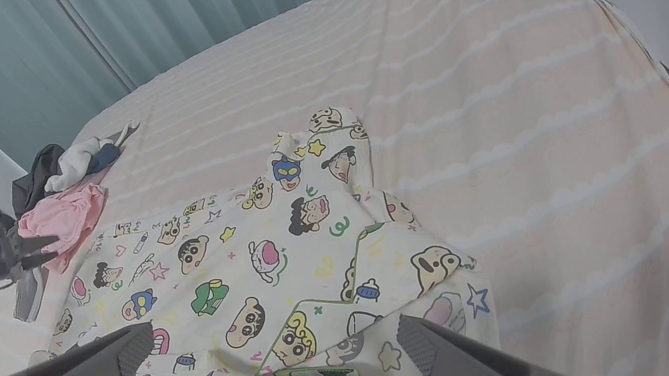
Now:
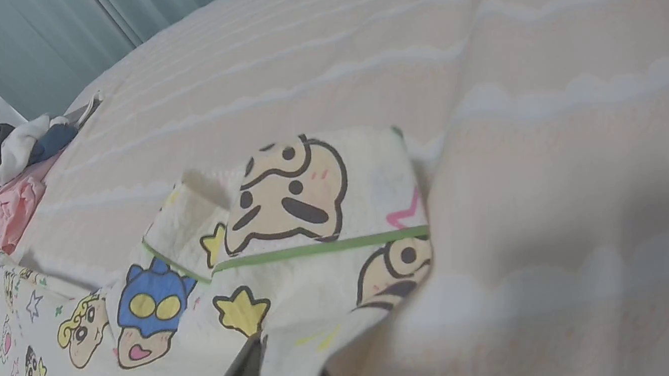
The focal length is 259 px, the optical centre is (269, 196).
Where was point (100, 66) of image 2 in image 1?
[93, 107]
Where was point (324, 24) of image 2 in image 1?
[309, 75]
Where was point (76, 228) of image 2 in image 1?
[184, 186]
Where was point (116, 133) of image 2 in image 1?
[182, 141]
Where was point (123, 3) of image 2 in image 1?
[118, 51]
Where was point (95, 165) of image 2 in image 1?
[175, 159]
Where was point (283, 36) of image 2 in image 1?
[287, 81]
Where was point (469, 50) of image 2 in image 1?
[371, 83]
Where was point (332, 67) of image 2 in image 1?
[319, 95]
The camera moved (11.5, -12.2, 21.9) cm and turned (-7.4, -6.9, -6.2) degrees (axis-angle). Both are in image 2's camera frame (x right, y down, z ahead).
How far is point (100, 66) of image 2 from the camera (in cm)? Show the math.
Match in image 1: (93, 107)
Lens distortion: too large to triangulate
Depth ≈ 136.3 cm
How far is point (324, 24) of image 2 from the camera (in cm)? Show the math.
Match in image 1: (309, 75)
Lens distortion: too large to triangulate
Depth ≈ 23.3 cm
